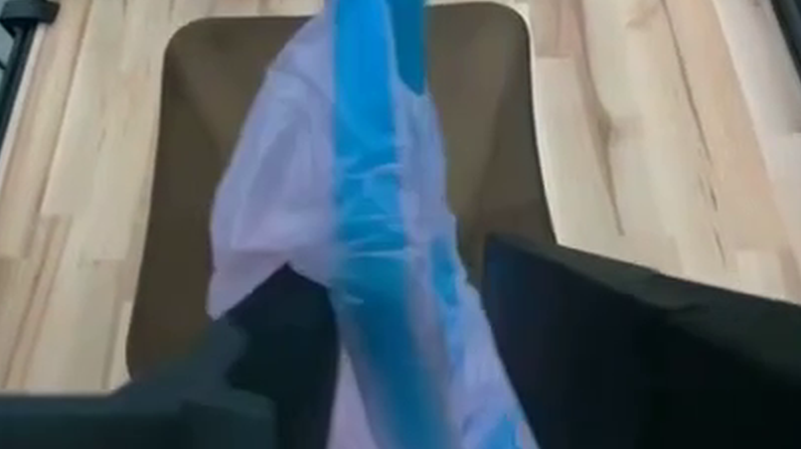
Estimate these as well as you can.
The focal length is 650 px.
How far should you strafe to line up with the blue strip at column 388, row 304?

0.2 inches to the left.

